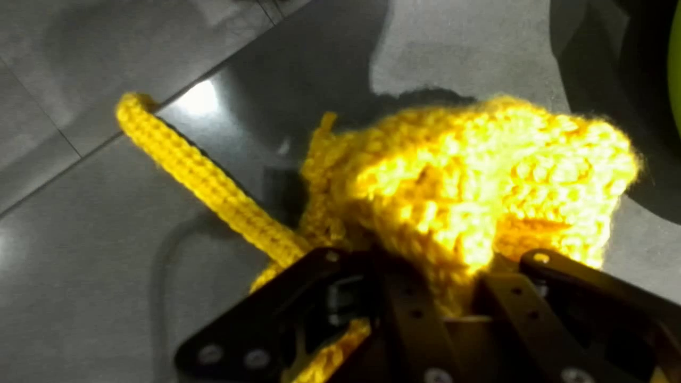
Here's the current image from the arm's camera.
<question>Does the cloth at x=478, y=175 appear deeper in the image than the point at x=203, y=357? Return JSON.</question>
<answer>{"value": true}</answer>
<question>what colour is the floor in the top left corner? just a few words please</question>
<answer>dark grey</answer>
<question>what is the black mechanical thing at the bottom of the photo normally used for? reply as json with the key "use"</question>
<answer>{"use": "gripping and picking up objects"}</answer>
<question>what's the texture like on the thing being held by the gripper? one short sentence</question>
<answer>it has a chunky, bumpy knitted or crocheted texture.</answer>
